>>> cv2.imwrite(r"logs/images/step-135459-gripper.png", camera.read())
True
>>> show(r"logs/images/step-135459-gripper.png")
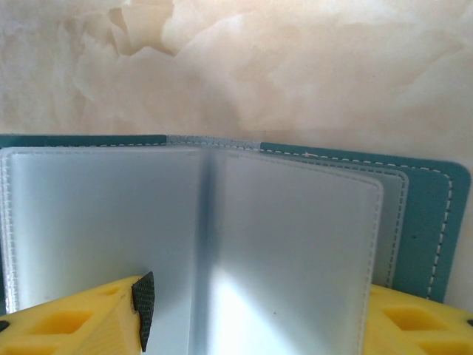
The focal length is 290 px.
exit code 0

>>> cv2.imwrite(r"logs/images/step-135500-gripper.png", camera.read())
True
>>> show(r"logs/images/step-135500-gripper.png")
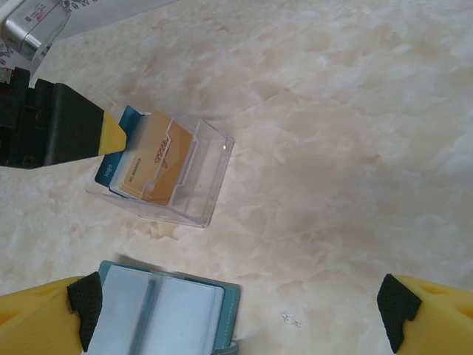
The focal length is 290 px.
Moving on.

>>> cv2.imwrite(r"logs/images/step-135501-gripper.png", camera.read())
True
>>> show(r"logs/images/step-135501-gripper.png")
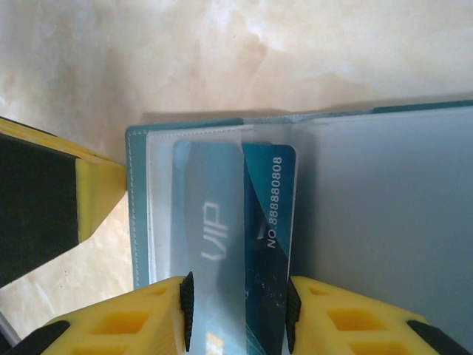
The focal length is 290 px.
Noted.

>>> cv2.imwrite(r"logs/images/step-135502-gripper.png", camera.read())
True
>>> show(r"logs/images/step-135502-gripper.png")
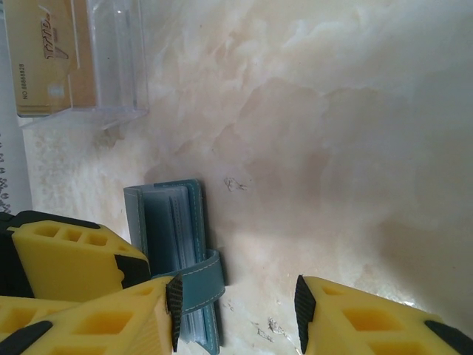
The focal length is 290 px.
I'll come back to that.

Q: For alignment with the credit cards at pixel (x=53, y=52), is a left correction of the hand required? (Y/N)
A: Y.
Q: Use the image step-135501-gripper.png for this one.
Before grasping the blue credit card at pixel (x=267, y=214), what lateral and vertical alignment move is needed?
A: Right: 0.009 metres and up: 0.025 metres.
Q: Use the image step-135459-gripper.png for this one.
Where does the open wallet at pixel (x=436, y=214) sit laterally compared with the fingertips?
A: Right: 0.053 metres.
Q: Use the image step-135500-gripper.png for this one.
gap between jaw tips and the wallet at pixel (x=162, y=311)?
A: 0.204 metres.
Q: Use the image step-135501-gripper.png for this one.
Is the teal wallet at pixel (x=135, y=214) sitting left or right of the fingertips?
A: Left.
